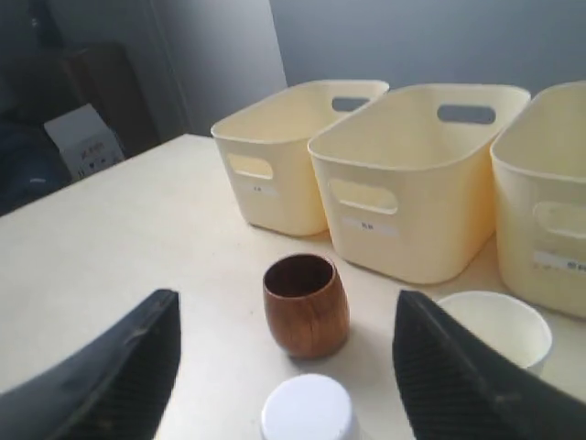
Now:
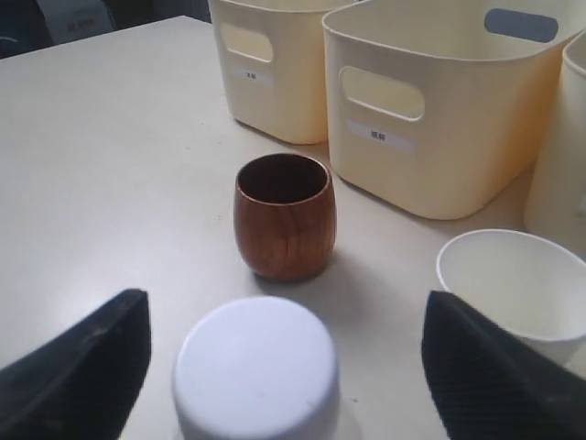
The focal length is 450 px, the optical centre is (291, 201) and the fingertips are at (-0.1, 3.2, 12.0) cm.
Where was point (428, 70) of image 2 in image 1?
[394, 178]
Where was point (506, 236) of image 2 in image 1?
[478, 295]
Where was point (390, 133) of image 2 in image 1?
[376, 223]
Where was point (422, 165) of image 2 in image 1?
[407, 245]
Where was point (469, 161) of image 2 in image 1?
[442, 237]
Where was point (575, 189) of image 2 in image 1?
[527, 248]
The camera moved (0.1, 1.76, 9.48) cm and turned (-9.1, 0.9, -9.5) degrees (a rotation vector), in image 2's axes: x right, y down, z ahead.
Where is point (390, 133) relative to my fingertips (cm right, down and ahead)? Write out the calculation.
Match in image 1: (376, 223)
Lens distortion: small
Corrected for the turn = (376, 223) rotated by (9.1, -0.9, 9.5) degrees = (370, 165)
Shift in y = 165 - 133 = 32 px
Pixels from centre = 165 - 201 = -36 px
Depth = (focal length * move down - pixels from centre * move ahead) / shift = (450 * 1.76 - (-36) * 9.48) / 32 = (792 - (-341.28)) / 32 = 1133.28 / 32 = 35.4 cm
Right of the camera = (x - centre x) * depth / focal length = (390 - 291) * 35.4 / 450 = 7.8 cm
Down from the camera = (y - centre y) * depth / focal length = (133 - 201) * 35.4 / 450 = -5.3 cm
Offset = (right, down, depth) - fingertips = (7.8, -5.3, 35.4) - (-0.1, 3.2, 12.0) = (7.9, -8.5, 23.4) cm
Between the fingers? no
